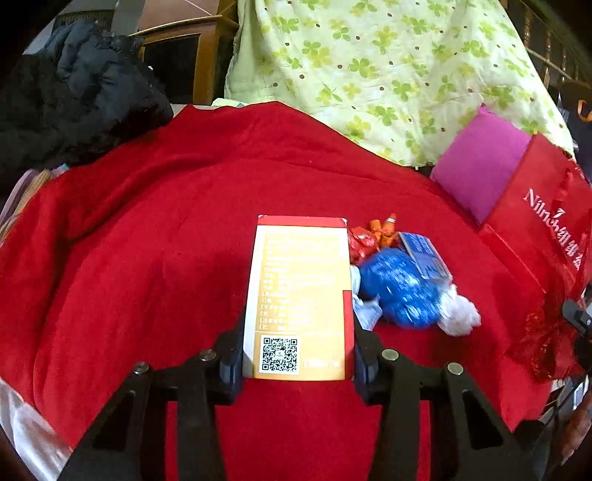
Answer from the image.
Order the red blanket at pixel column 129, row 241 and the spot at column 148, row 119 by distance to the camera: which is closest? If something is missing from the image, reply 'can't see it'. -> Should be the red blanket at pixel column 129, row 241.
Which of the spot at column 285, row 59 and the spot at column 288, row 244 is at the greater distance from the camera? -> I think the spot at column 285, row 59.
